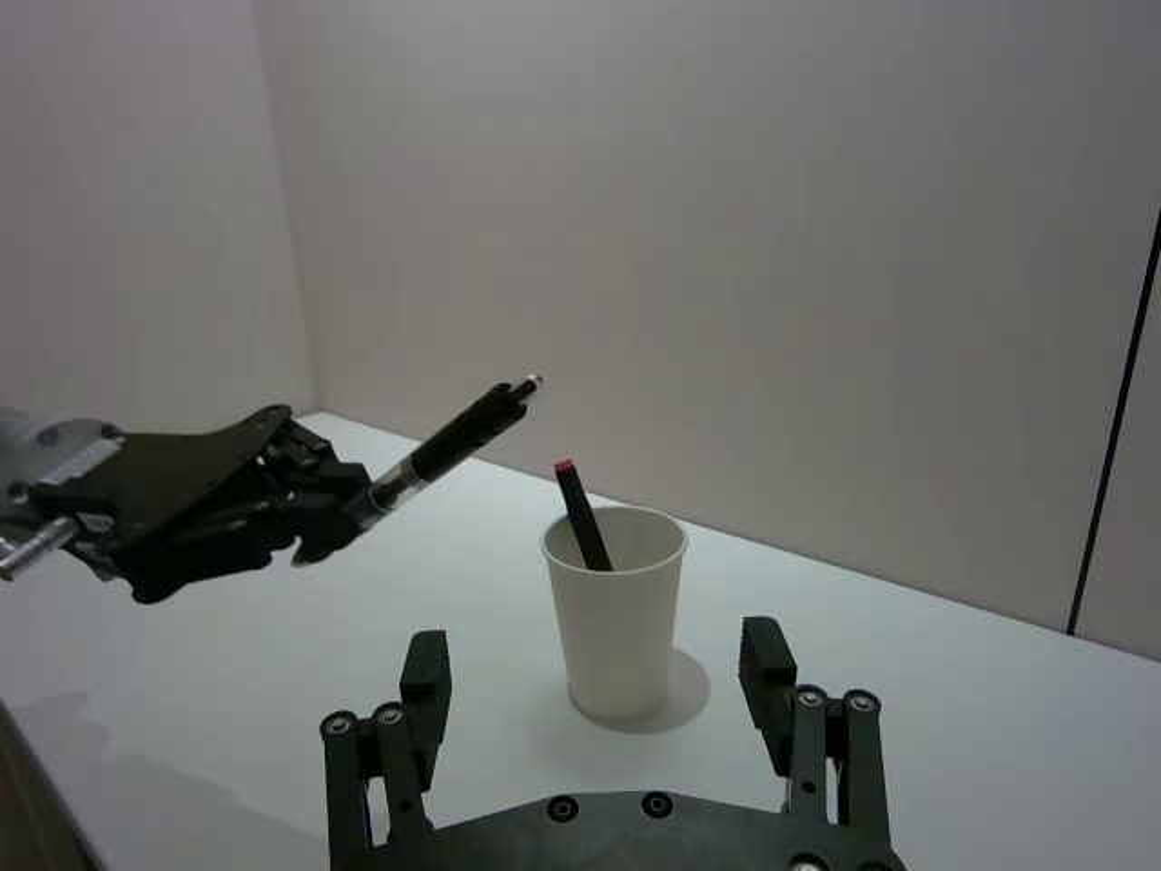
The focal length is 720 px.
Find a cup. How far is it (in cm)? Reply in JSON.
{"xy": [614, 616], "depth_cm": 40.3}
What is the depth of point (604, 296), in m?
0.671
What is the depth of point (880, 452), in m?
0.553
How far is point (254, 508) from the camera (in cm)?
26.7
